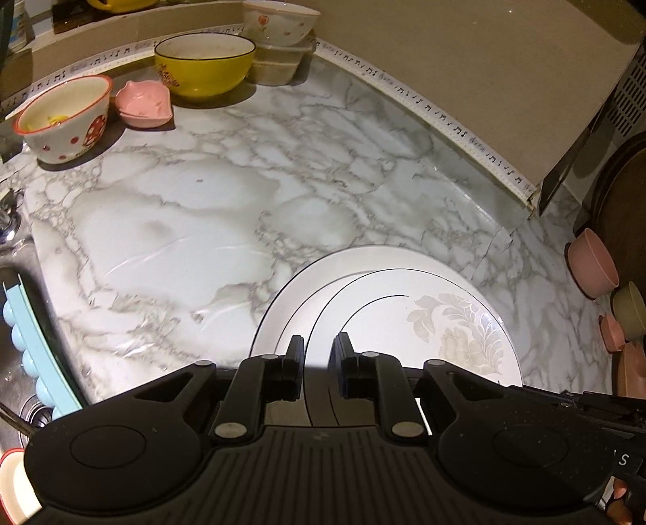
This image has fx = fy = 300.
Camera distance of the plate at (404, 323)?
Approx. 18.5 centimetres

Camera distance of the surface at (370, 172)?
Approx. 32.1 centimetres

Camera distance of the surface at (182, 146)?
Approx. 27.0 centimetres

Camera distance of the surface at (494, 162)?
Approx. 31.4 centimetres

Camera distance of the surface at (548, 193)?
Approx. 40.6 centimetres

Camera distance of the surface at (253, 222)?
Approx. 24.1 centimetres

